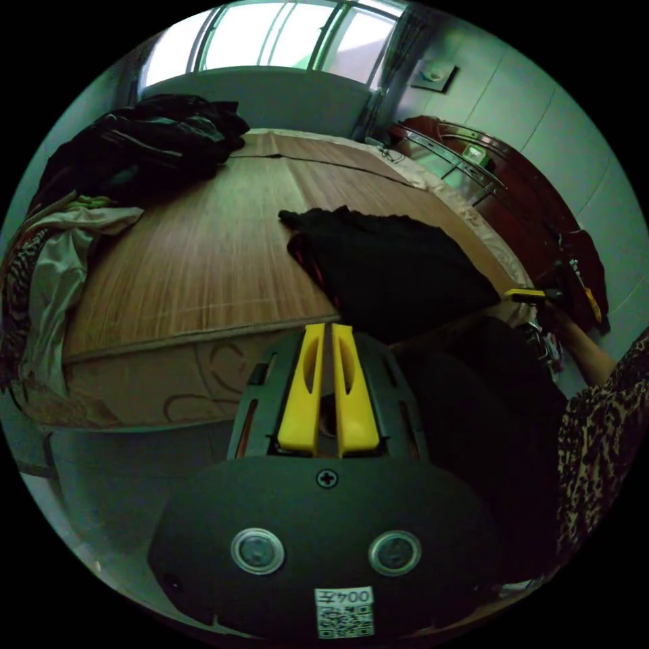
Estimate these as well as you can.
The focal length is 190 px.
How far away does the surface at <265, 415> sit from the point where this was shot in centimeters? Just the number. 6.8
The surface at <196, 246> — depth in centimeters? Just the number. 24.3
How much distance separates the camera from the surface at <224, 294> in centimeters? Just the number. 21.8
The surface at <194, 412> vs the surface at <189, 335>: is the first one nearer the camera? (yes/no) no
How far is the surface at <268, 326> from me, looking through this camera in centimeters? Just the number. 21.3
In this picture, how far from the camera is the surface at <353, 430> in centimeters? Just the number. 6.5
